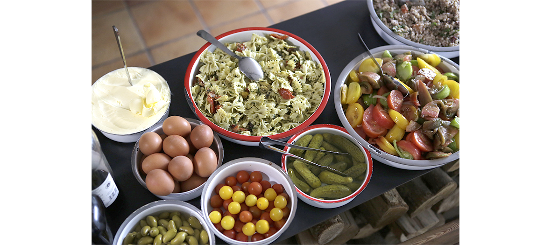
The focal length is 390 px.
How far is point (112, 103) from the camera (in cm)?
89.6
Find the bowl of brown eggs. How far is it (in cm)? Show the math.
Pixel: (176, 157)
Edges: (135, 177), (219, 137)
Apparent size = √((219 - 135)² + (177 - 137)²) = 93 px
True size ≈ 19.4 cm
Depth = focal length · true size / apparent size = 390 · 19.4 / 93 = 81.4 cm
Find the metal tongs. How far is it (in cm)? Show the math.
Pixel: (284, 152)
Edges: (260, 140), (348, 174)
Apparent size = √((348 - 260)² + (174 - 140)²) = 94 px
True size ≈ 20.7 cm
Depth = focal length · true size / apparent size = 390 · 20.7 / 94 = 85.9 cm
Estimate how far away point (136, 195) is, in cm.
85.5
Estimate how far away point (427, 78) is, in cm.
97.9
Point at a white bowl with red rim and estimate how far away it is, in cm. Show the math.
Pixel: (243, 38)
Edges: (186, 87), (329, 74)
Apparent size = √((329 - 186)² + (87 - 74)²) = 144 px
True size ≈ 36.1 cm
Depth = focal length · true size / apparent size = 390 · 36.1 / 144 = 97.8 cm
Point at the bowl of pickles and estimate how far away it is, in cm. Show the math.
Pixel: (324, 179)
Edges: (287, 141), (364, 189)
Apparent size = √((364 - 287)² + (189 - 141)²) = 91 px
True size ≈ 20.1 cm
Depth = focal length · true size / apparent size = 390 · 20.1 / 91 = 86.1 cm
